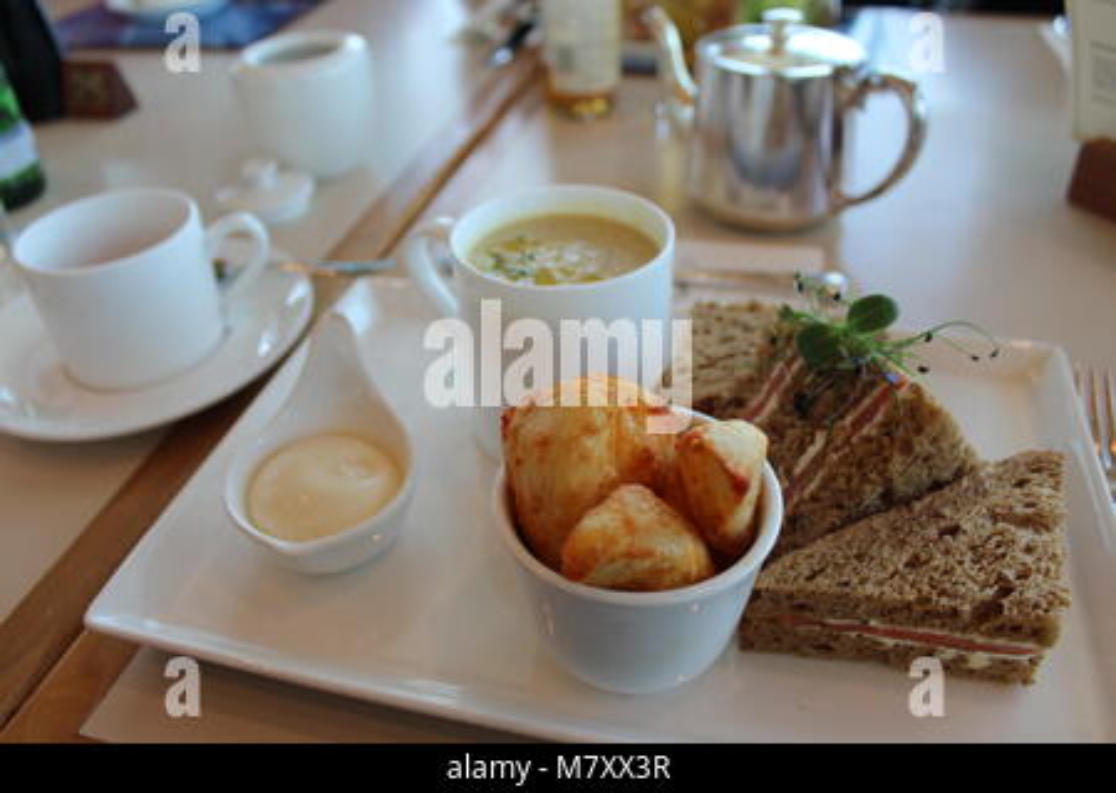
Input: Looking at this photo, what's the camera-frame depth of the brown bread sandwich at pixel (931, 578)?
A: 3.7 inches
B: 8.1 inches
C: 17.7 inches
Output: C
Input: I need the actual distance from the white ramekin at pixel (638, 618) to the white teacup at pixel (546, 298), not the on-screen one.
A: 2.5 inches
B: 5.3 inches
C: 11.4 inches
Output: B
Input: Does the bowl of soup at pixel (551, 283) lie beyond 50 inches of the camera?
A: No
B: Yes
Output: A
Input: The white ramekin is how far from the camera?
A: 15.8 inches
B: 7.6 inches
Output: A
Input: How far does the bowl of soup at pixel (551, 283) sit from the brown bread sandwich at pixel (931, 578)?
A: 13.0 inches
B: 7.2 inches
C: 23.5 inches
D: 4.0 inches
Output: B
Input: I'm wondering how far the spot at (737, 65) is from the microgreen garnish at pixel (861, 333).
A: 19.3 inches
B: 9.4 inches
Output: B
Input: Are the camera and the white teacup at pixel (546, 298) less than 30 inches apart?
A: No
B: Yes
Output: B
